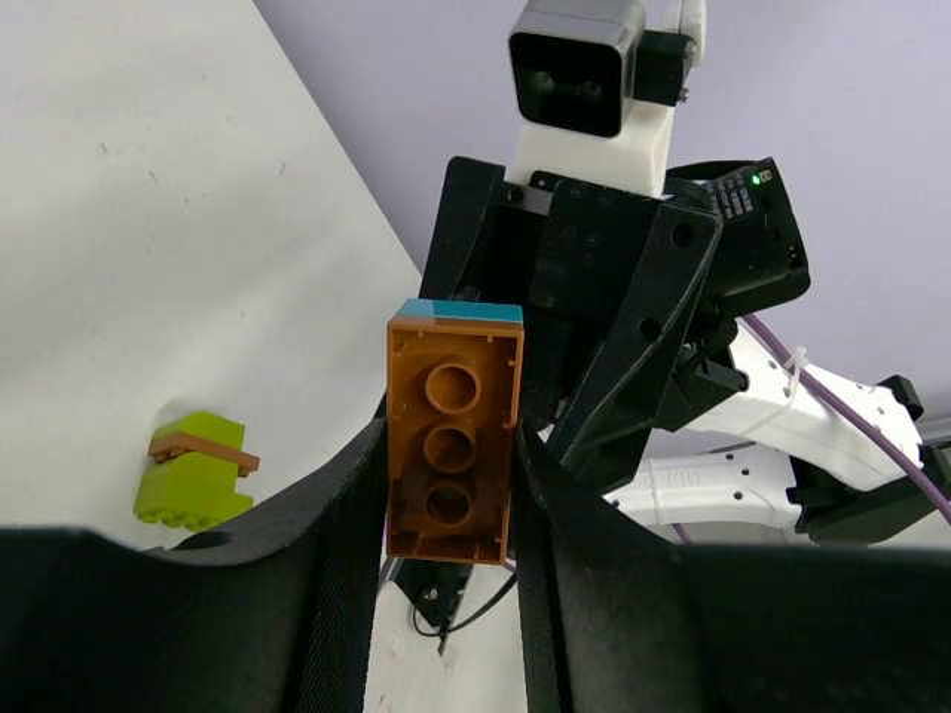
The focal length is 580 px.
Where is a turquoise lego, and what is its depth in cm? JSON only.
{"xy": [413, 308], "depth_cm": 14.6}
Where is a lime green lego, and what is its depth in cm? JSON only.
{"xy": [186, 490], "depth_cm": 35.8}
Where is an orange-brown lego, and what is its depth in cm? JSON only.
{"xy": [453, 375], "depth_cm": 13.7}
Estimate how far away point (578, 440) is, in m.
0.180
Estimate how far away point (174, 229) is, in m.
0.444
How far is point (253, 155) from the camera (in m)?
0.542
